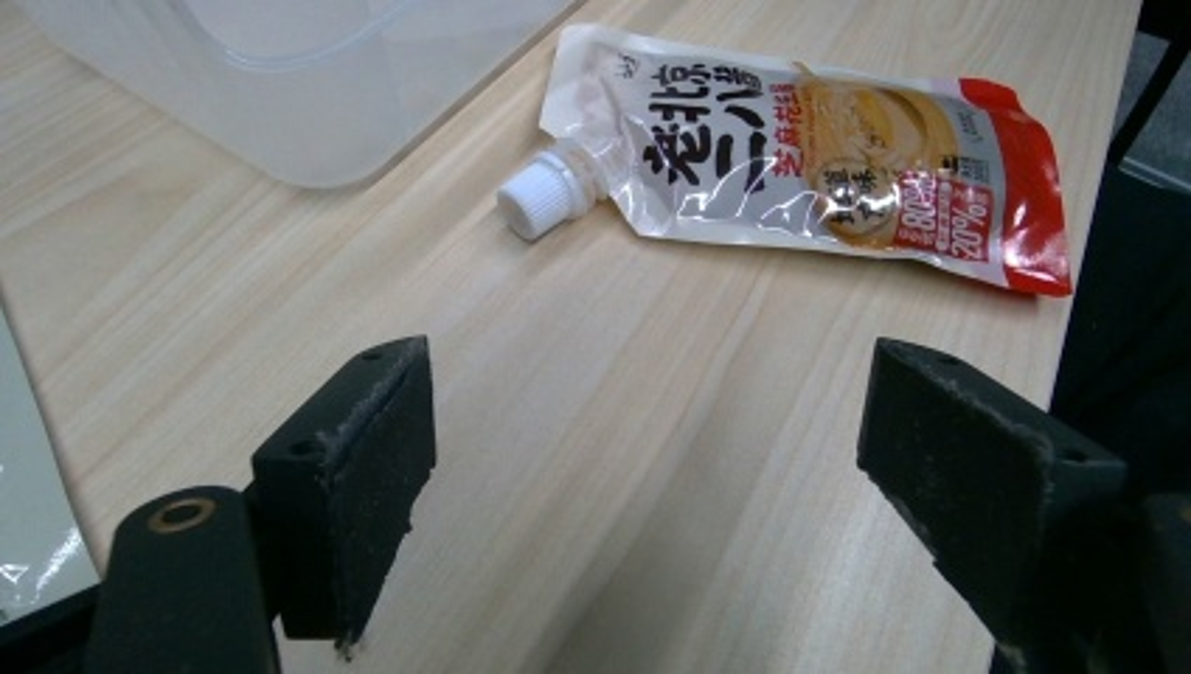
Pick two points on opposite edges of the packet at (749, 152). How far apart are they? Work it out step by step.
Actual span ≈ 15.5 cm
Edge pixels: (545, 130), (1056, 186)
Apparent span = √((1056 − 545)² + (186 − 130)²) = 514 px
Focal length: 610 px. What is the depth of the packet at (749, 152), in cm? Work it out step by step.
Distance from the camera = focal length × actual span ÷ apparent span = 610 × 15.5 ÷ 514 = 18.4 cm
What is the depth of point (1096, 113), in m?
0.23
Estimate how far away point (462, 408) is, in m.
0.15
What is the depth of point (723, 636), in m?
0.13
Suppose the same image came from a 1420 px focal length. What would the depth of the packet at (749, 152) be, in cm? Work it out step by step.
Distance from the camera = focal length × actual span ÷ apparent span = 1420 × 15.5 ÷ 514 = 42.8 cm
